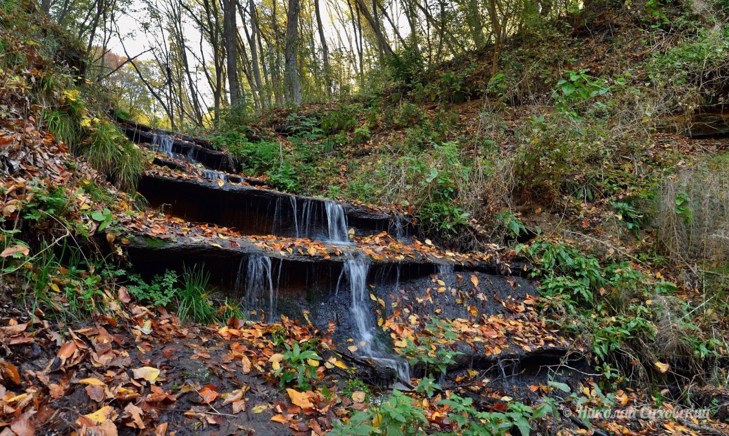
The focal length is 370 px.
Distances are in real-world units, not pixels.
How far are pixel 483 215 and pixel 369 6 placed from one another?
69.8ft

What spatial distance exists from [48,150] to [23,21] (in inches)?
120

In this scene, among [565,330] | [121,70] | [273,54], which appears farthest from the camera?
[121,70]

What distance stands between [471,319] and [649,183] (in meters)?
4.49

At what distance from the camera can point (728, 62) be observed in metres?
7.92

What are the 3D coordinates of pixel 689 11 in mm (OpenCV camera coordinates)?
(8263, -5264, 9531)

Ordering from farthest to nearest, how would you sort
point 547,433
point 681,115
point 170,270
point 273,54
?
point 273,54
point 681,115
point 170,270
point 547,433

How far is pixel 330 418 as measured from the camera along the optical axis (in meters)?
2.86

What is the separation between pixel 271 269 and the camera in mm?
4805

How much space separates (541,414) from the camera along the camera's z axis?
2.79 m

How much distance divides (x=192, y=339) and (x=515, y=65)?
10.5m

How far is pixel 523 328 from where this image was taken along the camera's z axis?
5289 mm

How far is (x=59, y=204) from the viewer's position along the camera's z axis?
3.51 m

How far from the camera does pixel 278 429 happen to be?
265cm

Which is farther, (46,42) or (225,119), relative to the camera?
(225,119)

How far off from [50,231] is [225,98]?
20586 millimetres

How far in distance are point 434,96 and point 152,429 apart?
10.9 metres

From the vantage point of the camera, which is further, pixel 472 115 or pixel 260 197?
pixel 472 115

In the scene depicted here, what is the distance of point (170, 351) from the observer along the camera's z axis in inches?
123

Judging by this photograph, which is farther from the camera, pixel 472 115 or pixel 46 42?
pixel 472 115

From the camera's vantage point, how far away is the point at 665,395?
15.6 ft

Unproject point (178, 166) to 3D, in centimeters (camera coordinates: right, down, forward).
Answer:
(-352, -97, 707)

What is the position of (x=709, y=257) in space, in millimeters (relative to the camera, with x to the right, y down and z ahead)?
(5230, 593, 5672)
